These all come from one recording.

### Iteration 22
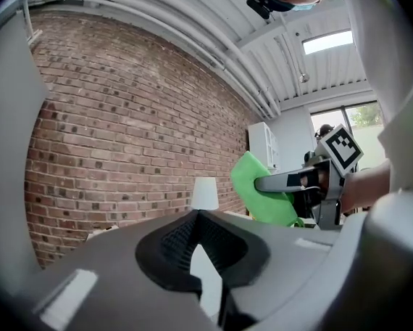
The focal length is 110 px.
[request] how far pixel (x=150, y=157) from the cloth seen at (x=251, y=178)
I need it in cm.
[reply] I get 65.8 cm.

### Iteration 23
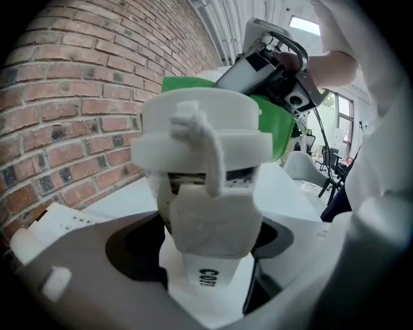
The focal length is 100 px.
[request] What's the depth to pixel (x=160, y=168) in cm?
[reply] Around 6.9 cm.

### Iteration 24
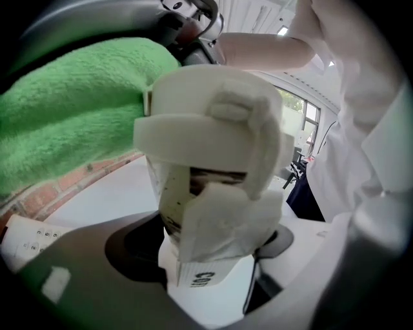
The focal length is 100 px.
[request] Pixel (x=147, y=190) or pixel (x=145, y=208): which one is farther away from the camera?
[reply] Pixel (x=147, y=190), by depth.
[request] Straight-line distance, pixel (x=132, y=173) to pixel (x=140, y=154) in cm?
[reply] Best guess: 19.3 cm.
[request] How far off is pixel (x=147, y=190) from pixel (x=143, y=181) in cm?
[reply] Close to 5.1 cm.
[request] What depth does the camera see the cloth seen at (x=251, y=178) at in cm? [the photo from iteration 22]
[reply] It's roughly 20.0 cm from the lens.
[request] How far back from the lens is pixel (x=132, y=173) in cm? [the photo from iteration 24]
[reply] Around 30.0 cm.
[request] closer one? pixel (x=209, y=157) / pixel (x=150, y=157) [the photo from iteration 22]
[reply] pixel (x=150, y=157)
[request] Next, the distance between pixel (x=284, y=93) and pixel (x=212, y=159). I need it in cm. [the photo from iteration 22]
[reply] Just about 269.2 cm.
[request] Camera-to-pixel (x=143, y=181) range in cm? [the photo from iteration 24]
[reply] Around 27.4 cm.
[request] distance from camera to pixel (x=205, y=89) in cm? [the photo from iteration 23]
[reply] Looks like 5.9 cm.
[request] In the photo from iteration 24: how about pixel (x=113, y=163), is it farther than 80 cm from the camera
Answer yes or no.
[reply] no
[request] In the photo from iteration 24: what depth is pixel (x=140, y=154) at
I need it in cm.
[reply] 45.6 cm or so.
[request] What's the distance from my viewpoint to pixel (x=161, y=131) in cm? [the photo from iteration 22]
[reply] Looks like 73.2 cm.
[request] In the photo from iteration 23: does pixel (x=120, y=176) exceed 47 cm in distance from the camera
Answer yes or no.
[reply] no
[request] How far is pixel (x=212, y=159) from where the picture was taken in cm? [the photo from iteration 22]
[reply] 109.9 cm, roughly.
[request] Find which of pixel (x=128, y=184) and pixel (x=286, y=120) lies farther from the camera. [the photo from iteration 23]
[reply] Pixel (x=128, y=184), by depth.
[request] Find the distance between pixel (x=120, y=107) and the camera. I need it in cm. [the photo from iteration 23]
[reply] That's 25.3 cm.
